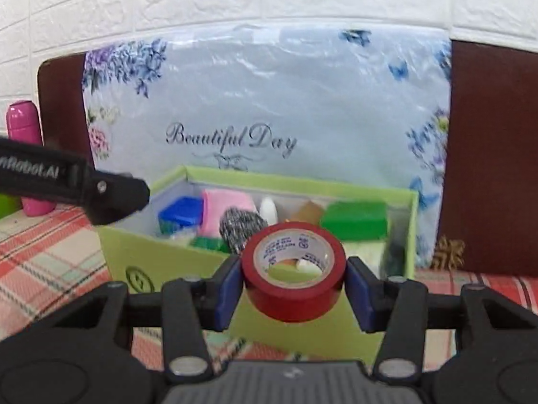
If a sonar at the camera pinged, whose echo would come back first, the pink bottle at (23, 126) or the red tape roll? -> the red tape roll
On a mirror-reversed display of this view, which side of the red tape roll would the pink bottle at (23, 126) show up on, right or left? -> right
In this photo, which edge of the pink bottle at (23, 126) faces toward the red tape roll: right or left? -> right
If the pink bottle at (23, 126) and the red tape roll swapped places, would the pink bottle at (23, 126) look smaller to the camera afterward? -> no
